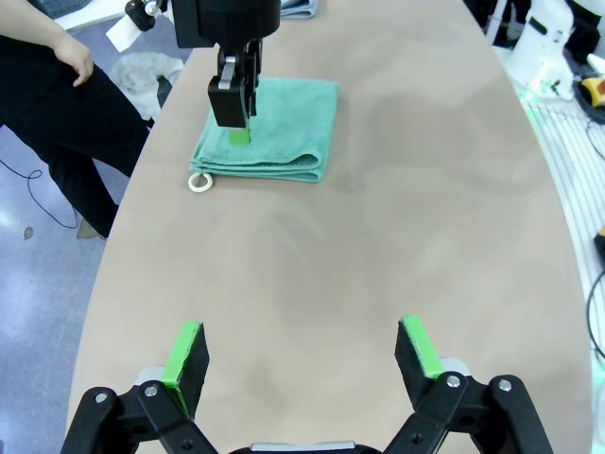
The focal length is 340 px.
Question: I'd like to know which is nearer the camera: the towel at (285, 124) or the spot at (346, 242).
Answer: the spot at (346, 242)

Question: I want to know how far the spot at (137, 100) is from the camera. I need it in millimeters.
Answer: ~1204 millimeters

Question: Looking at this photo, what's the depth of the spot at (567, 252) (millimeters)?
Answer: ~349 millimeters

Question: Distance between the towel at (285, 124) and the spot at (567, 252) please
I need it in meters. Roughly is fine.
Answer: ~0.42 meters

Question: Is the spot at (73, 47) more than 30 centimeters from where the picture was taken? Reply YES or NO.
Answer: YES

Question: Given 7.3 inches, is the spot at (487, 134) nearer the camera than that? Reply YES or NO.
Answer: NO

